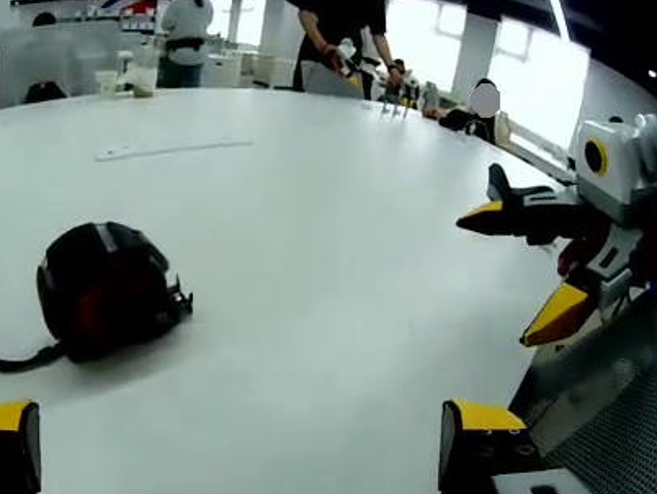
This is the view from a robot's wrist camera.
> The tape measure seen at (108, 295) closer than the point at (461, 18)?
Yes
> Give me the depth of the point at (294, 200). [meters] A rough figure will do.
0.48
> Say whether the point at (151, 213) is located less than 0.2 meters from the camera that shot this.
No
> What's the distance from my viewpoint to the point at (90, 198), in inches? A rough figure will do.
14
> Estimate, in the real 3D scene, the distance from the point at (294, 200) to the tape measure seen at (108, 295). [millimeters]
331
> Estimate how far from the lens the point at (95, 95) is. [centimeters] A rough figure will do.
84
